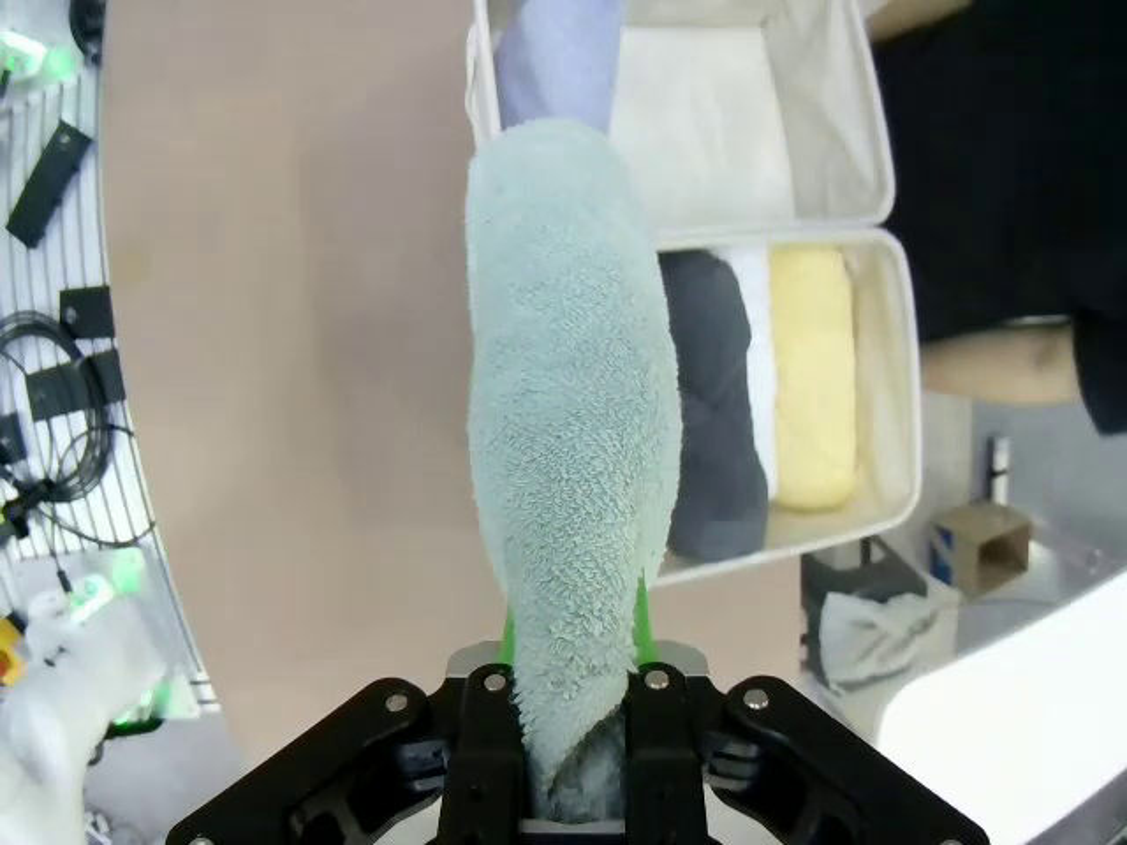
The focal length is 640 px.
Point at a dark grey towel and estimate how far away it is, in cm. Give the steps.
Position in the image: (722, 493)
Opposite edges: (710, 255), (720, 559)
Size in pixels = √((720 − 710)² + (559 − 255)²) = 304 px
Real size ≈ 20.3 cm
Depth = focal length × real size / size in pixels = 640 × 20.3 / 304 = 42.7 cm
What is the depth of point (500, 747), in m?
0.089
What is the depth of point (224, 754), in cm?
148.5
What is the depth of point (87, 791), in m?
1.456
